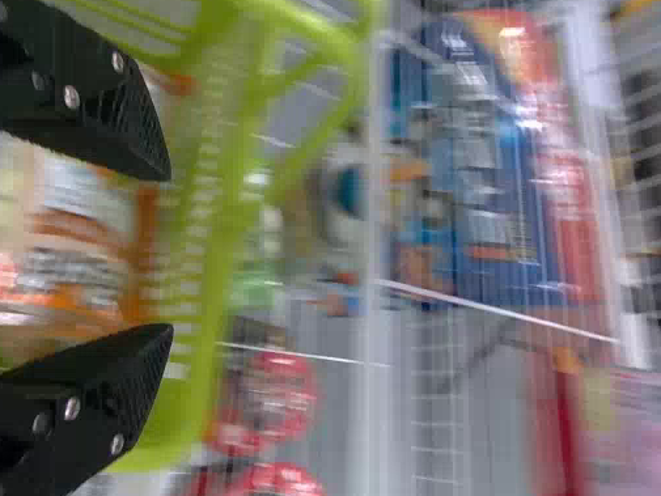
For point (x=660, y=437) and point (x=43, y=29), how much farther from the camera is the first?

roughly 14.3 cm

Report the depth value at point (x=445, y=212).

roughly 42.6 cm

Can you measure point (x=539, y=28) to point (x=12, y=442)?

roughly 51.8 cm

Based on this photo, what's the distance between point (x=630, y=343) and point (x=43, y=29)?

roughly 41.7 cm

Would you say point (x=539, y=28) is behind point (x=92, y=360), depth-wise, from the camera's view?

yes

Let me know how far beyond point (x=12, y=442) point (x=630, y=343) sits along the viewing direction.

roughly 27.0 cm

